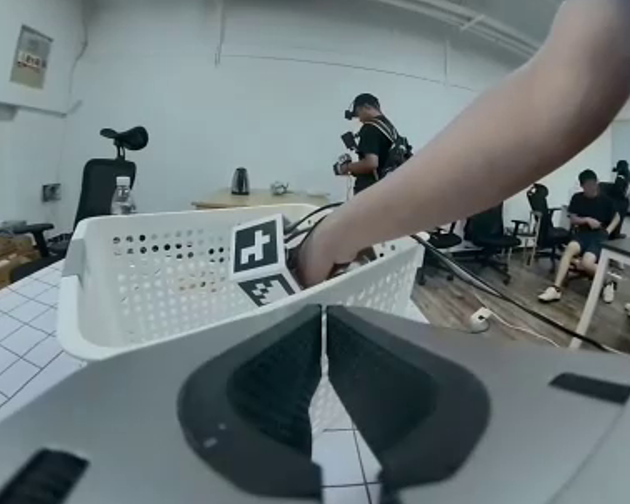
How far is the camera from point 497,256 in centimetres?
304.0

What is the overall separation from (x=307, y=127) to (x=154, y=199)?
183.9cm

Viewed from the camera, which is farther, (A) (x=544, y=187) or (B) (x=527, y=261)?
(B) (x=527, y=261)

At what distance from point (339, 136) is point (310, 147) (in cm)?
32.9

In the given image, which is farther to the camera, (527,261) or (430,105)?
(527,261)

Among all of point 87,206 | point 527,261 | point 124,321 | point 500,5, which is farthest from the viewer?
point 527,261

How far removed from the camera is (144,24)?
1701 mm

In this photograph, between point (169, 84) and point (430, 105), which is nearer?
point (169, 84)

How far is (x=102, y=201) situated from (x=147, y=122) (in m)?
1.59

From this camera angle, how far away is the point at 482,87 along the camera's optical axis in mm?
2359

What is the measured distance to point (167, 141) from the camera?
87.98 inches

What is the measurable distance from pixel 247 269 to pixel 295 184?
242.0 cm

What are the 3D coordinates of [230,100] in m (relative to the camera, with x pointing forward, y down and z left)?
(2.169, -1.492, 0.878)

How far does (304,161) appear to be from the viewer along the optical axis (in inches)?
97.73

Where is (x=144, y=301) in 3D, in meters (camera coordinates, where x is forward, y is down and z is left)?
(0.308, 0.075, 0.224)

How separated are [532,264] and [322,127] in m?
3.26

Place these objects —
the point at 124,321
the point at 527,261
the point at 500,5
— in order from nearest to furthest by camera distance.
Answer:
the point at 124,321, the point at 500,5, the point at 527,261

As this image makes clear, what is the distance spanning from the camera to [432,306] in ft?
6.93

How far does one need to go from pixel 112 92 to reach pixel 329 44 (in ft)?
8.13

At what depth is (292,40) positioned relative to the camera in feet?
6.55

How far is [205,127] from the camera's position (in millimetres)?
2239

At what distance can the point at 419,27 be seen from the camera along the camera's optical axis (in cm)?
202.9

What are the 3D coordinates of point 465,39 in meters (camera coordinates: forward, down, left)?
(2.109, -2.525, -1.933)
